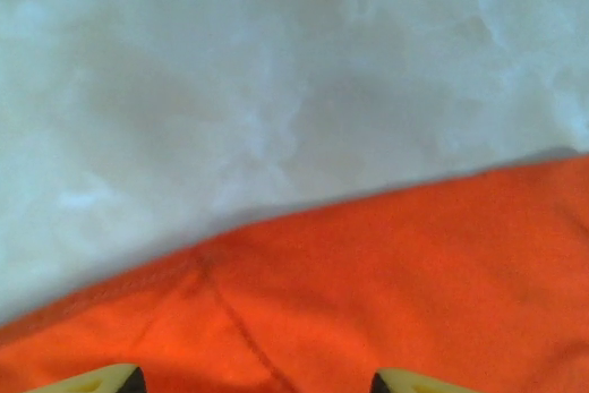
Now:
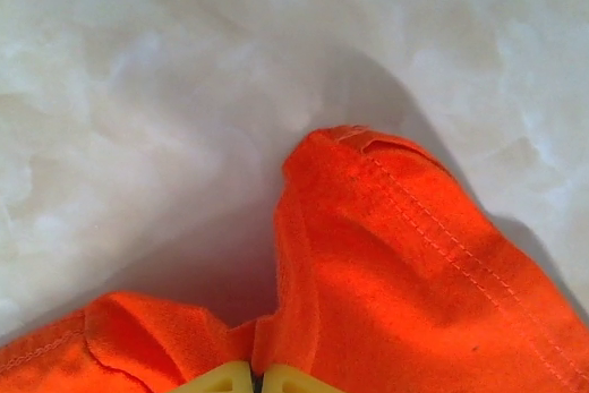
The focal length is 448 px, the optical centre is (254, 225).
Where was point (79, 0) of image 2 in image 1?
out of view
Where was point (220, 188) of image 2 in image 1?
[201, 7]
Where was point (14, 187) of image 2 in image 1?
out of view
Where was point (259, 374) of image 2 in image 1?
on the gripper
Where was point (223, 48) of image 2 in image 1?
out of view
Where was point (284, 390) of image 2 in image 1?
on the gripper
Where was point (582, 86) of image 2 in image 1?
out of view
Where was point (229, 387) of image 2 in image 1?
on the gripper
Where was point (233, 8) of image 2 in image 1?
out of view
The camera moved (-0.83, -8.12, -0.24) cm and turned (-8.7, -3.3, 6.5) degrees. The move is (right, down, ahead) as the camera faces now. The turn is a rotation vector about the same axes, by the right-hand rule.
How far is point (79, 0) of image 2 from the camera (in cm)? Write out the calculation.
Match in image 1: out of view, so can't triangulate
Estimated depth: about 12.5 cm
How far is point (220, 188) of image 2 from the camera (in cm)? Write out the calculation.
Match in image 1: (201, 7)
Lens distortion: small
With the camera's turn undone = (201, 7) rotated by (8.7, 3.3, -6.5) degrees = (193, -76)
Disparity in y = -76 - 188 = -264 px
Pixels from centre = -76 - 225 = -301 px
Depth = (focal length * move down - pixels from centre * move ahead) / disparity = (448 * (-8.12) - (-301) * (-0.24)) / (-264) = (-3637.76 - 72.24) / (-264) = -3710 / (-264) = 14.1 cm
